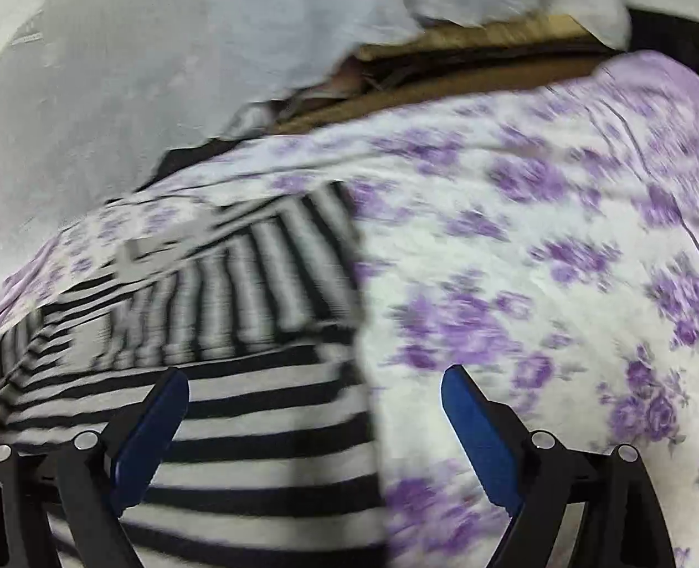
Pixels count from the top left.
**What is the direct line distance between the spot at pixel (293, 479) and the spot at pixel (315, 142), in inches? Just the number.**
14.1

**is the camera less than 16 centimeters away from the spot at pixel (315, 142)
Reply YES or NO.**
NO.

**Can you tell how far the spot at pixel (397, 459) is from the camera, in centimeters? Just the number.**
13.2

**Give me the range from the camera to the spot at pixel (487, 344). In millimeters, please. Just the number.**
163

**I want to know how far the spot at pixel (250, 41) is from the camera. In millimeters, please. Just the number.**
452

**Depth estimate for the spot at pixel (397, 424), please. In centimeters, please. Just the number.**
14.5

